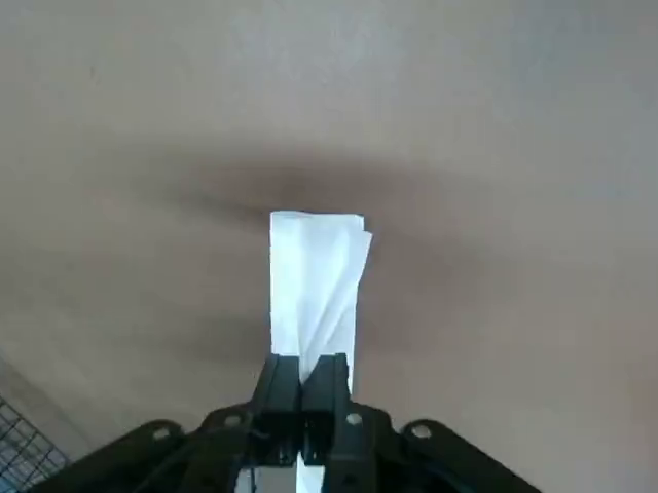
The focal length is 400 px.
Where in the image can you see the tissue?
[314, 282]

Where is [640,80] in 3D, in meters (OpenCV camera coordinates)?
(0.147, -0.082, 0.189)

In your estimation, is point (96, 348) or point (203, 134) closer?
point (203, 134)

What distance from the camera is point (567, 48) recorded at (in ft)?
0.604

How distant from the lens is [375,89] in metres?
0.189

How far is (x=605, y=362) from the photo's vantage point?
240 mm

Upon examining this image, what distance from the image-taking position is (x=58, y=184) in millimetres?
203

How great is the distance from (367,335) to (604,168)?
0.153m

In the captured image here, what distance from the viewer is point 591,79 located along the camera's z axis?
0.189 m

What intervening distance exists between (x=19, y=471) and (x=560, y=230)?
369mm

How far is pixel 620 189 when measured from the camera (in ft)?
0.675

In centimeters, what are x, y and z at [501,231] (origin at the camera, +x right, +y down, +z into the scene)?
(9.1, -1.0, 21.2)

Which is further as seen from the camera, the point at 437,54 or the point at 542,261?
the point at 542,261

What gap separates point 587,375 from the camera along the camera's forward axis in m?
0.243

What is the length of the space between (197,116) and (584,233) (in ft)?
0.690

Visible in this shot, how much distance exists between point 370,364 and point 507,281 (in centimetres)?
9.2

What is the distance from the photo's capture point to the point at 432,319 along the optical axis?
0.229m

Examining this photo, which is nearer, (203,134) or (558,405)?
(203,134)
